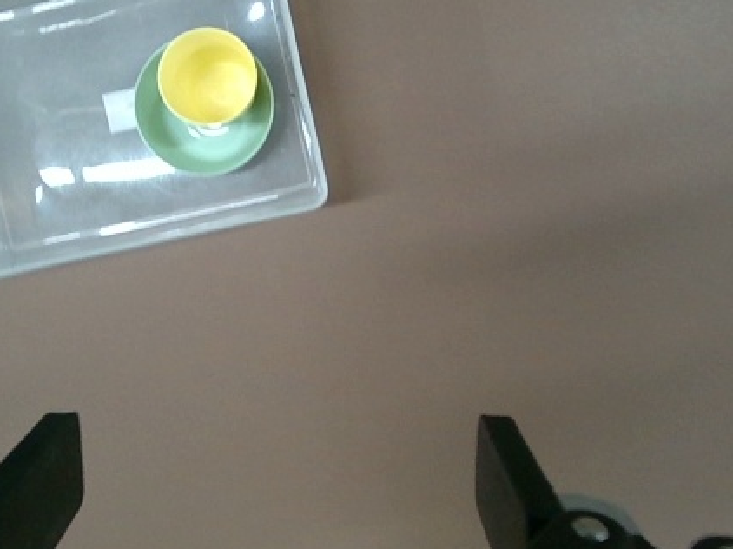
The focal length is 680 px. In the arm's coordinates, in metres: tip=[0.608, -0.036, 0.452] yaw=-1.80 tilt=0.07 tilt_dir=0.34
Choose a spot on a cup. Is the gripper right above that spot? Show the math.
Cup: at (205, 68)
Spot straight below the gripper: (330, 256)
Error right in the image ≈ -0.096 m
Error up in the image ≈ 0.160 m
Image right, in the arm's axes = (cos(yaw), sin(yaw)) = (cos(-1.80), sin(-1.80)) = (-0.227, -0.974)
Image up, in the arm's axes = (-sin(yaw), cos(yaw)) = (0.974, -0.227)
Move = error right * image right + error up * image up = -0.096 * (-0.227, -0.974) + 0.160 * (0.974, -0.227) = (0.178, 0.057) m
New position = tip + move = (0.608, -0.036) + (0.178, 0.057) = (0.786, 0.021) m
Distance to move = sqrt(0.178^2 + 0.057^2) = 0.187 m
Lined up (within 0.02 m)? 0.187 >= 0.02, so no
